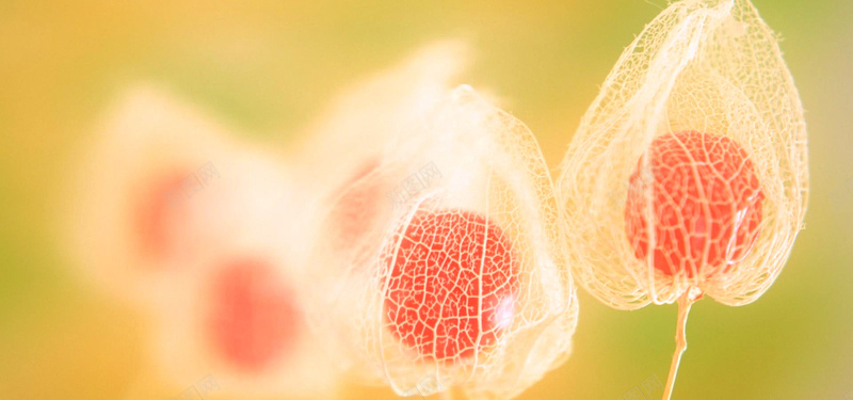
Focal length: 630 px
**Question:** Work out how far point (118, 332) is from the camera's viewpoint.
**Answer:** Approximately 7.5 cm

**Question:** What distance separates the red berry inside husk at pixel (451, 285) from the camera?
**Answer:** Approximately 6.2 cm

**Question:** I need to know if point (266, 140) is closer than 5 cm to the camera.
**Answer:** No

**Question:** In the actual world, point (118, 332) is how far from the red berry inside husk at pixel (451, 285)?
**Answer:** Approximately 4.2 cm

**Question:** Point (612, 3) is how far from the camera?
**Answer:** Approximately 8.5 cm

**Question:** What distance separates point (719, 325) from the camera?
**Answer:** Approximately 8.9 cm

